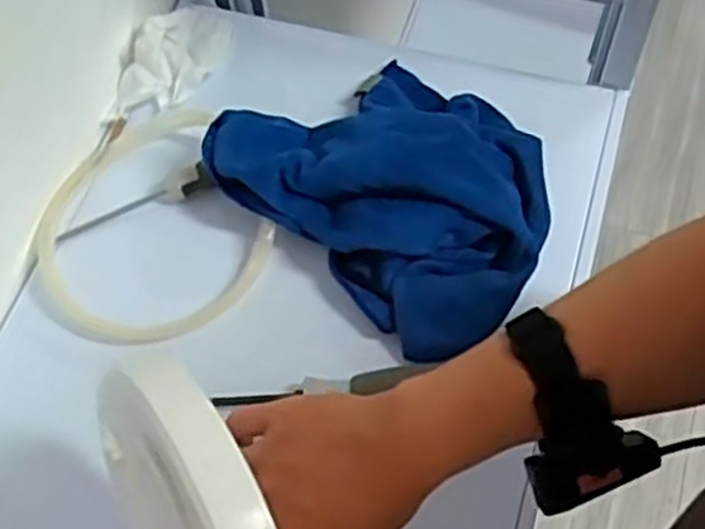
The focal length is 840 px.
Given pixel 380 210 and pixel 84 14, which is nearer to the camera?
pixel 380 210

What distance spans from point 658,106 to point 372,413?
150.5 centimetres

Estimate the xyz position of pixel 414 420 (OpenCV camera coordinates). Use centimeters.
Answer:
(3.3, 8.2, 44.4)

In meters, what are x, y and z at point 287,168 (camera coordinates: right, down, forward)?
(-0.046, -0.069, 0.608)

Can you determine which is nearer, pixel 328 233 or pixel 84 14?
pixel 328 233

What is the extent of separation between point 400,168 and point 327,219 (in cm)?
6.5

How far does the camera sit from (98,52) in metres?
0.760

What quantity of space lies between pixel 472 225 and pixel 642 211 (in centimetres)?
142.7

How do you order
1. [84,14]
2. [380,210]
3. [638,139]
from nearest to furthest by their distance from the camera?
[380,210] < [84,14] < [638,139]

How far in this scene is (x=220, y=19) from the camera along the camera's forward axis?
2.461ft

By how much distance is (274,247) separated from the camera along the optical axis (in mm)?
640

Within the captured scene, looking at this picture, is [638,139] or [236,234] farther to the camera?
[638,139]

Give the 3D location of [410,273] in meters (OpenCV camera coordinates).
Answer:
(0.041, 0.007, 0.594)

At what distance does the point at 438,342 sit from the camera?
0.584m

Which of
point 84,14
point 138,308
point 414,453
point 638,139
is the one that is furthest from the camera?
point 638,139

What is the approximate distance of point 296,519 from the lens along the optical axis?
453 mm

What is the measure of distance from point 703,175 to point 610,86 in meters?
1.275

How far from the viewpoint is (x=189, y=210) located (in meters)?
0.659

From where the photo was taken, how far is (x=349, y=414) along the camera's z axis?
457mm

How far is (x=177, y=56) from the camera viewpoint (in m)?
0.729

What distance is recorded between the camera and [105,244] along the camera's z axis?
2.156ft

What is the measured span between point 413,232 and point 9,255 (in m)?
0.412

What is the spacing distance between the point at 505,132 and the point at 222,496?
15.11 inches
